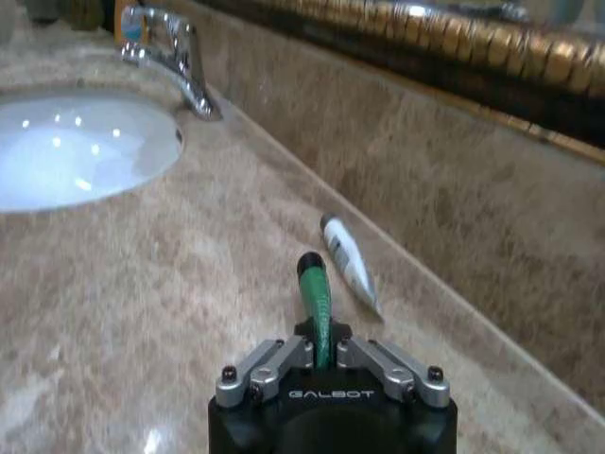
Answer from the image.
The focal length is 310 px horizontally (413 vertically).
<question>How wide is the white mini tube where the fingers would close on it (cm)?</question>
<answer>2.6 centimetres.</answer>
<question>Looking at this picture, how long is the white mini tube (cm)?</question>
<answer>10.3 centimetres.</answer>
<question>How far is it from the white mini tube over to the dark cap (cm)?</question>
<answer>5.2 centimetres.</answer>
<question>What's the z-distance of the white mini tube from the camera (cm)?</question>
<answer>28.9 centimetres.</answer>
